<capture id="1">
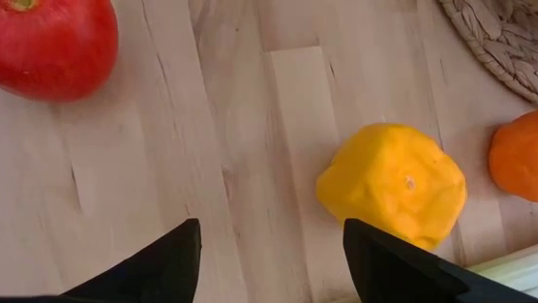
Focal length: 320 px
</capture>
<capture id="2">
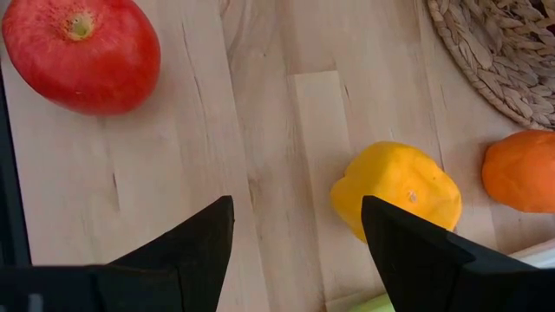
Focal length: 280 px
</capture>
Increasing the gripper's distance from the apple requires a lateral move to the right.
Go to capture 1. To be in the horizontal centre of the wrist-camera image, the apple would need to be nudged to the right.
